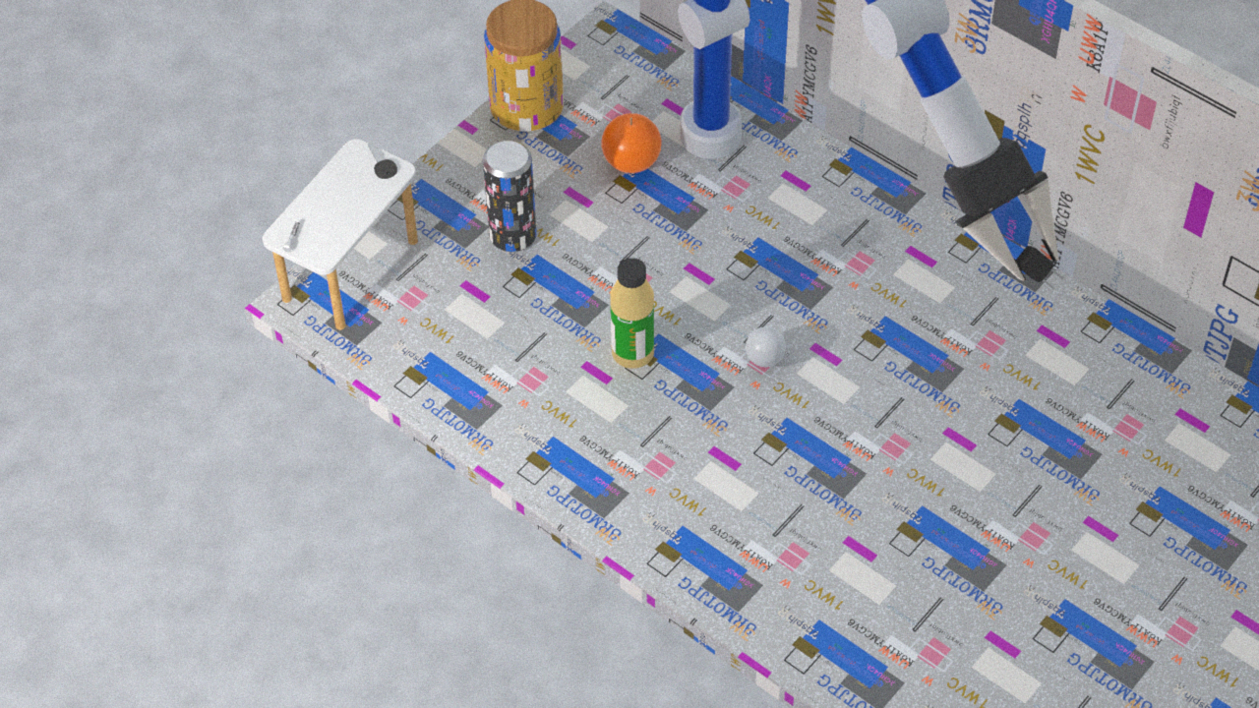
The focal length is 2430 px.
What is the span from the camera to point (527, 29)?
8.921 feet

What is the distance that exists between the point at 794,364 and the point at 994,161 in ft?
1.521

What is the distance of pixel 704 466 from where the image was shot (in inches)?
99.71

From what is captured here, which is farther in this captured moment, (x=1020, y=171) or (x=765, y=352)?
(x=765, y=352)

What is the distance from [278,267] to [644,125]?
17.46 inches

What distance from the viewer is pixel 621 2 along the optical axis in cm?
395.2

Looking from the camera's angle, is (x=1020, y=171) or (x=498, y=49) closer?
(x=1020, y=171)

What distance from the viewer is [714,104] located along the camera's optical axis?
2.730 metres

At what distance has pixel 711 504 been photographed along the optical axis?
250.4cm

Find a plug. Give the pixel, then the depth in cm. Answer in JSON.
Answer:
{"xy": [1036, 265], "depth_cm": 225.0}

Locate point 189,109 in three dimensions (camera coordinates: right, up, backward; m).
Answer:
(-0.691, 0.384, -3.820)

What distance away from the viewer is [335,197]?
2.608 m

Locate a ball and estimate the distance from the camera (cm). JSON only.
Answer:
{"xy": [765, 346], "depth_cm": 257.7}

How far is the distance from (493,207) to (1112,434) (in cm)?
70.6

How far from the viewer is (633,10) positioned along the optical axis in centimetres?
394.1

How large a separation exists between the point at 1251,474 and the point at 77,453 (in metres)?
1.689

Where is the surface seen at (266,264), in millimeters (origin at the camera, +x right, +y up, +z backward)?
(-542, 134, -3632)

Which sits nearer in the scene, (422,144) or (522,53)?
(522,53)

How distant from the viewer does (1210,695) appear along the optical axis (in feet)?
7.762
